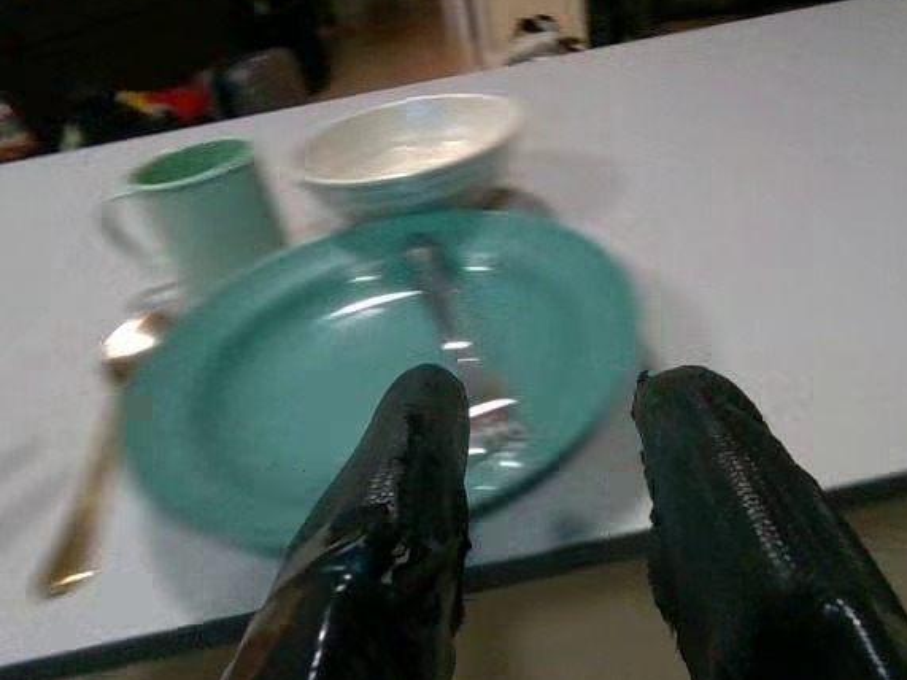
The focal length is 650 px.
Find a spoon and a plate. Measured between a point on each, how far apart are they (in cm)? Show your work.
Spoon: pixel (135, 337), depth ≈ 35.7 cm
Plate: pixel (251, 404), depth ≈ 29.4 cm
Offset in the image plane ≈ 9.4 cm
Depth offset = 35.7 - 29.4 = 6.3 cm
Straight-line distance = sqrt(offset in the image plane^2 + depth offset^2) = sqrt(9.4^2 + 6.3^2) = 11.3 cm
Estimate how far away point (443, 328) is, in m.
0.32
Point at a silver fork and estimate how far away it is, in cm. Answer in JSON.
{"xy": [496, 428], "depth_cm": 25.4}
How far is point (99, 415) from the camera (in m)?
0.32
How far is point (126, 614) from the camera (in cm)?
22.4
